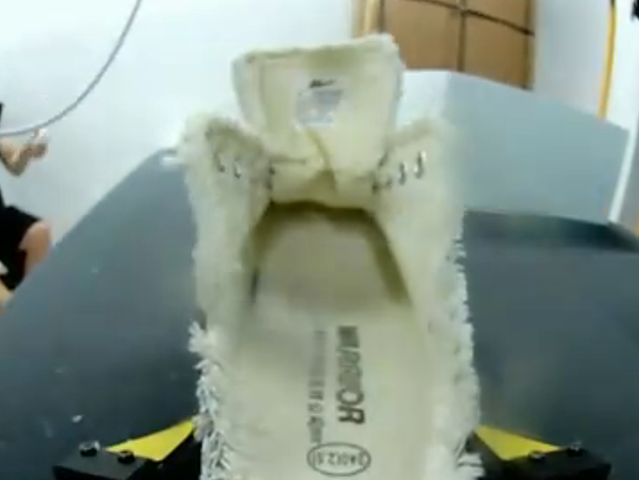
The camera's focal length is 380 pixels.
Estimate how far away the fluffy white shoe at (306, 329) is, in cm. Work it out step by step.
Real size ≈ 8.1 cm
Opposite edges: (190, 339), (468, 317)
Size in the image = √((468 − 190)² + (339 − 317)²) = 279 px
Distance = focal length × real size / size in the image = 380 × 8.1 / 279 = 11.0 cm
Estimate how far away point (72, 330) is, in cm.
16.6
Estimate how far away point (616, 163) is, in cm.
38.3
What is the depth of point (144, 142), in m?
1.325
